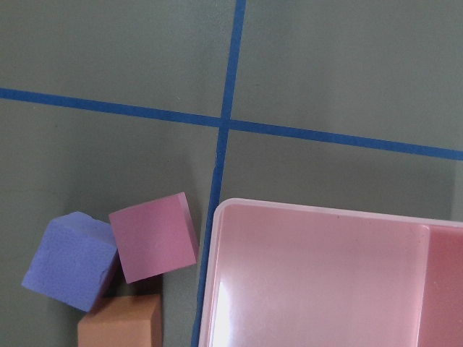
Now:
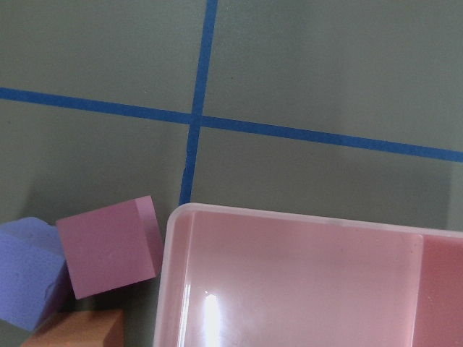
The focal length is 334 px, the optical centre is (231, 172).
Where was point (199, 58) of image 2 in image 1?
[227, 67]
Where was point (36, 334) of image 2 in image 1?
[90, 314]
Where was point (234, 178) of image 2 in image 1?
[259, 176]
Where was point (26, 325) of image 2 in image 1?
[83, 306]
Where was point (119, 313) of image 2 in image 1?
[157, 297]
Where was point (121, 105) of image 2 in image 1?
[157, 111]
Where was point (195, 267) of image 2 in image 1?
[225, 256]
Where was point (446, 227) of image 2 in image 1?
[451, 219]
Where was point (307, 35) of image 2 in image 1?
[324, 45]
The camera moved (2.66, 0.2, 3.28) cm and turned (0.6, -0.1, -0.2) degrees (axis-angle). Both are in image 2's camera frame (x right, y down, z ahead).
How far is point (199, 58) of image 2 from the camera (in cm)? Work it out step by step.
In image 1: (227, 67)
Lens distortion: small
Corrected for the turn = (227, 67) rotated by (-0.6, 0.1, 0.2) degrees = (228, 71)
Parallax in x = 228 - 199 = 29 px
Pixels from centre = 228 - 231 = -3 px
Depth = (focal length * move right - pixels from centre * move ahead) / parallax = (334 * 2.66 - (-3) * 3.28) / 29 = (888.44 - (-9.84)) / 29 = 898.28 / 29 = 31.0 cm
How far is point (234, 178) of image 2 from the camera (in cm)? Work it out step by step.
In image 1: (259, 176)
Lens distortion: small
Corrected for the turn = (259, 176) rotated by (-0.6, 0.1, 0.2) degrees = (260, 180)
Parallax in x = 260 - 234 = 26 px
Pixels from centre = 260 - 231 = 29 px
Depth = (focal length * move right - pixels from centre * move ahead) / parallax = (334 * 2.66 - 29 * 3.28) / 26 = (888.44 - 95.12) / 26 = 793.32 / 26 = 30.5 cm
